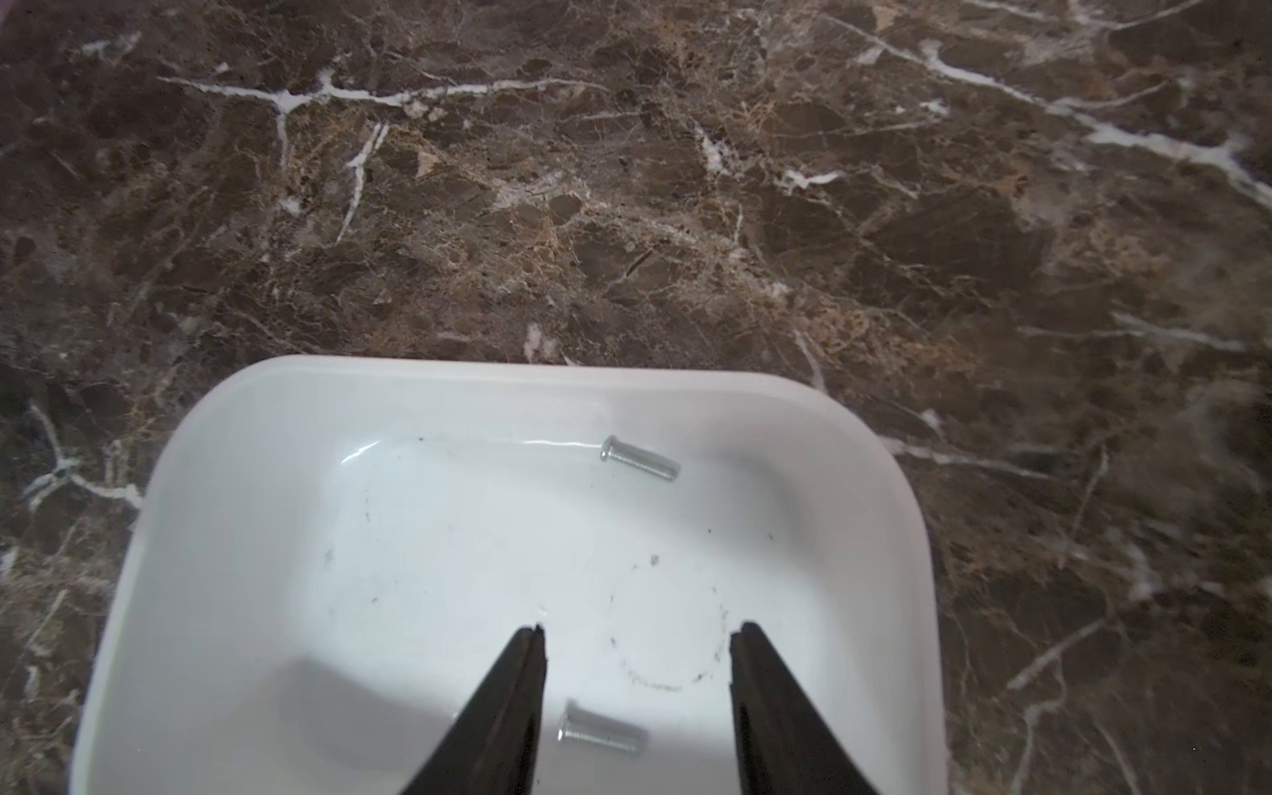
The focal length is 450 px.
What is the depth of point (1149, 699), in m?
0.161
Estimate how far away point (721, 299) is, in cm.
21.1
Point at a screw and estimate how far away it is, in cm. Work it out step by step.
Pixel: (620, 451)
Edge pixels: (602, 446), (676, 477)
Size in pixels = √((676 − 602)² + (477 − 446)²) = 80 px
Actual size ≈ 3.5 cm
Distance = focal length × actual size / size in pixels = 450 × 3.5 / 80 = 19.7 cm
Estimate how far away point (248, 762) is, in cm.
18.7
